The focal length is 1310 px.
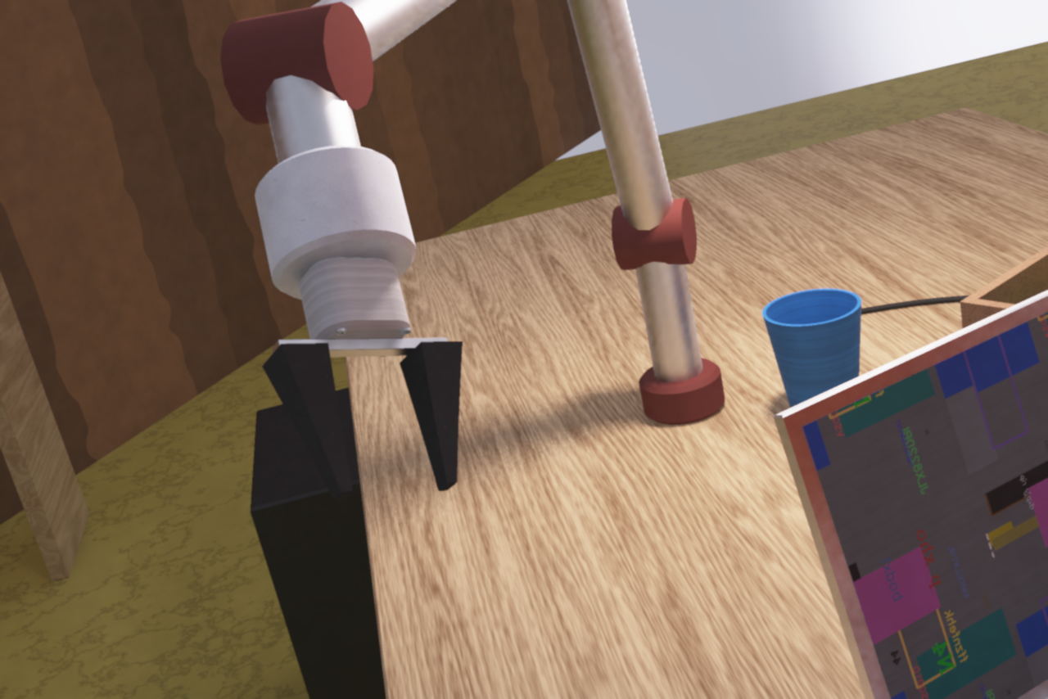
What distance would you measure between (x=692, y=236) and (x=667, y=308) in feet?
0.205

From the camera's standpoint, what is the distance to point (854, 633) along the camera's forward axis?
64.8 cm

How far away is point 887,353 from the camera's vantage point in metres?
1.168

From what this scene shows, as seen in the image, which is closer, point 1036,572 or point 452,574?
point 1036,572

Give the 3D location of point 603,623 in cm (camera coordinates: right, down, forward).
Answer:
(5.3, 18.1, 86.6)

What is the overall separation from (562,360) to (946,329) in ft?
1.203

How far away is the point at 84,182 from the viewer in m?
3.382

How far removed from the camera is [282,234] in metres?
0.615

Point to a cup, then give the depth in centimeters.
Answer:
[815,345], 103.8 centimeters

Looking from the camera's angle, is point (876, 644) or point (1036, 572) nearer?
point (876, 644)

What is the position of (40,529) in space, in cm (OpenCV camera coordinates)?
(-102.7, 38.2, 278.7)

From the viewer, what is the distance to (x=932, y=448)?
67.1 centimetres

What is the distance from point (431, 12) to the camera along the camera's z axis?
29.63 inches

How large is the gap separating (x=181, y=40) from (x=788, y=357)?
299.1 cm

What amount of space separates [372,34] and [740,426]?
0.526 metres

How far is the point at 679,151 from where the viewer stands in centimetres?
521.7

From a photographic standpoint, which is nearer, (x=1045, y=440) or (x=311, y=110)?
(x=311, y=110)

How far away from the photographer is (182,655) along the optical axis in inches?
96.35
